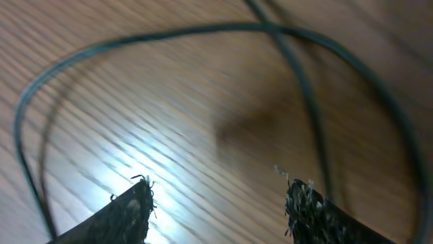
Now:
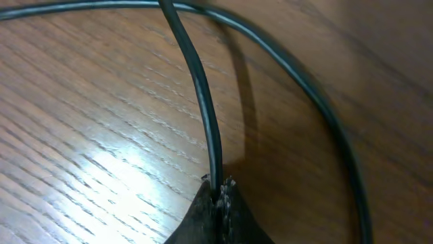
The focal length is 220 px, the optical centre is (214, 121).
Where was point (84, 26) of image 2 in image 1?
[202, 40]
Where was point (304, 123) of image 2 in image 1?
[372, 117]
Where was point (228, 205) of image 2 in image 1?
on the gripper
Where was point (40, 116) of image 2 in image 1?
[164, 108]
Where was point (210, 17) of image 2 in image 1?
[301, 35]
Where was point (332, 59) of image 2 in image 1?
[398, 68]
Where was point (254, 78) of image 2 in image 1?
[334, 82]
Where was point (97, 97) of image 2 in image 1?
[209, 94]
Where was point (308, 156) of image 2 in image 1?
[374, 143]
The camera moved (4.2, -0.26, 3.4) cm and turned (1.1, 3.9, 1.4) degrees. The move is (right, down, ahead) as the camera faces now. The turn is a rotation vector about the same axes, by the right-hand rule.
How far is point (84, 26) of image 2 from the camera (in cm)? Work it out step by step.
Match in image 1: (202, 40)
Lens distortion: small
With the camera's turn undone = (202, 40) rotated by (-1.1, -3.9, -1.4) degrees = (185, 45)
Parallax in x = 185 - 84 = 101 px
Pixels from centre = 185 - 214 = -29 px
Depth = (focal length * move right - pixels from centre * move ahead) / parallax = (220 * 4.2 - (-29) * 3.4) / 101 = (924 - (-98.6)) / 101 = 1022.6 / 101 = 10.1 cm
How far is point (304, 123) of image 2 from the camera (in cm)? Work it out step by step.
Match in image 1: (372, 117)
Lens distortion: small
With the camera's turn undone = (372, 117) rotated by (-1.1, -3.9, -1.4) degrees = (350, 118)
Parallax in x = 350 - 304 = 46 px
Pixels from centre = 350 - 214 = 136 px
Depth = (focal length * move right - pixels from centre * move ahead) / parallax = (220 * 4.2 - 136 * 3.4) / 46 = (924 - 462.4) / 46 = 461.6 / 46 = 10.0 cm
